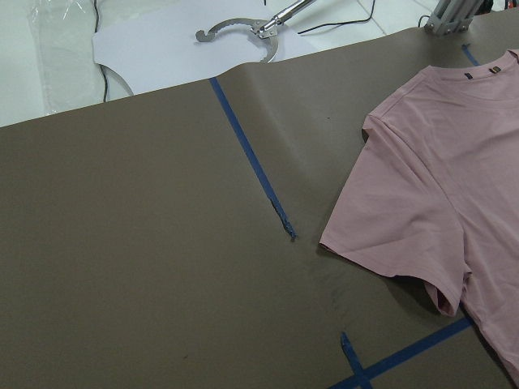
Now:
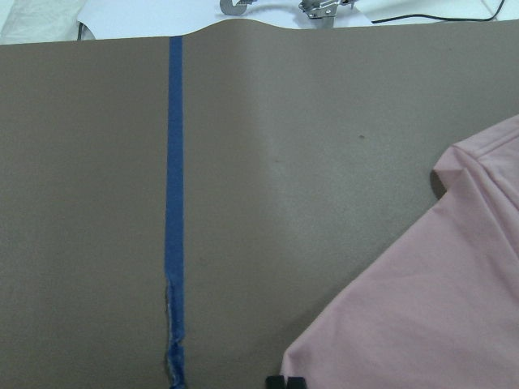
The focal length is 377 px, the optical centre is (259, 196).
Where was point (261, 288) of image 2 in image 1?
[308, 194]
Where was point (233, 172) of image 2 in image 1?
[276, 147]
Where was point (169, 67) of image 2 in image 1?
[218, 98]
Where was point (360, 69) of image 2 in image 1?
[315, 81]
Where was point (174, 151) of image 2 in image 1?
[244, 143]
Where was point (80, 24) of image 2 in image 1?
[100, 65]
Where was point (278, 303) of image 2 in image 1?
[317, 198]
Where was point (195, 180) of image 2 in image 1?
[261, 155]
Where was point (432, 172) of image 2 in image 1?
[362, 129]
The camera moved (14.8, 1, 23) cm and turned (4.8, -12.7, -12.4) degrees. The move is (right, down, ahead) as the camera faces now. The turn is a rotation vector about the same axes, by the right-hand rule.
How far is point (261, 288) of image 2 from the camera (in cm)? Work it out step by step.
In image 1: (308, 194)
Lens distortion: small
Corrected for the turn = (308, 194) rotated by (-4.8, 12.7, 12.4) degrees = (392, 247)
Disparity in x = 392 − 261 = 131 px
Pixels from centre = 392 − 259 = 133 px
Depth = (focal length × move right − pixels from centre × move ahead) / disparity = (377 × 14.8 − 133 × 23) / 131 = (5579.6 − 3059) / 131 = 2520.6 / 131 = 19.2 cm
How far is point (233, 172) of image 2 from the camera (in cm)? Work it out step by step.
In image 1: (276, 147)
Lens distortion: small
Corrected for the turn = (276, 147) rotated by (-4.8, 12.7, 12.4) degrees = (368, 192)
Disparity in x = 368 − 233 = 135 px
Pixels from centre = 368 − 259 = 109 px
Depth = (focal length × move right − pixels from centre × move ahead) / disparity = (377 × 14.8 − 109 × 23) / 135 = (5579.6 − 2507) / 135 = 3072.6 / 135 = 22.8 cm
